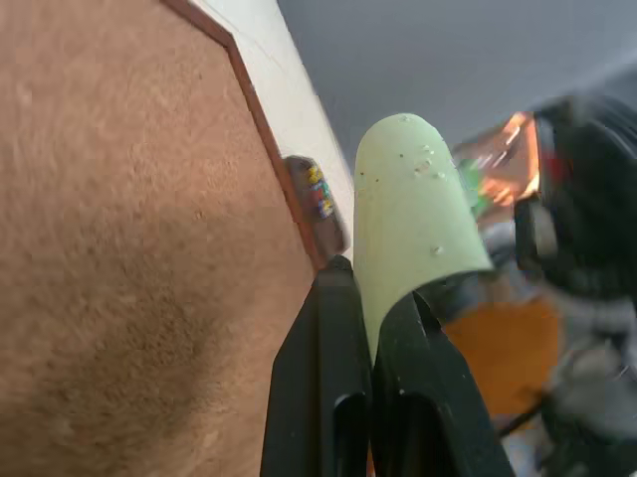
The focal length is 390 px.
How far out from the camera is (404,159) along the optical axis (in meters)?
0.09

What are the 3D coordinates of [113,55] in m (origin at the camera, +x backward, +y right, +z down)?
(-0.153, -0.081, -0.074)

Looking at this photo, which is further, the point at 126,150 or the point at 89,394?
the point at 126,150

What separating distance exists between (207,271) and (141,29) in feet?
0.40

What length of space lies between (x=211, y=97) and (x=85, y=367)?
17.1 cm

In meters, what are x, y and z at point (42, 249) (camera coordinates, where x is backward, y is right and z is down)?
(-0.097, -0.069, 0.002)

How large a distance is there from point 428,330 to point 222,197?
147mm

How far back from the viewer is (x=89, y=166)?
0.395 feet

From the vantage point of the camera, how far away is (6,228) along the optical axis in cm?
9.1

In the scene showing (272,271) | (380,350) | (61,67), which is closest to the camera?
(380,350)

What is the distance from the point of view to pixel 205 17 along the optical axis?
24.8cm

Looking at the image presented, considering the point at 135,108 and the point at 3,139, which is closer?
the point at 3,139

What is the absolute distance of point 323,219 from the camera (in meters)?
0.33

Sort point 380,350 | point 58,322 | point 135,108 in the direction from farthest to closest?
point 135,108, point 58,322, point 380,350

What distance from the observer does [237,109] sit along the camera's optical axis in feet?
0.83

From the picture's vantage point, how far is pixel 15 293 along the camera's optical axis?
8.7 centimetres

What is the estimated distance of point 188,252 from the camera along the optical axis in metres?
0.15

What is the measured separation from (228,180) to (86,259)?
0.345 ft

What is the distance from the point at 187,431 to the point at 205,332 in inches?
1.36

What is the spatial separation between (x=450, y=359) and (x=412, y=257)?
0.058 ft

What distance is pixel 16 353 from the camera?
8.3cm

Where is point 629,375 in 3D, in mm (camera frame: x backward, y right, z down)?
(-198, 159, 68)

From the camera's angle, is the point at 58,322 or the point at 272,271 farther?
the point at 272,271
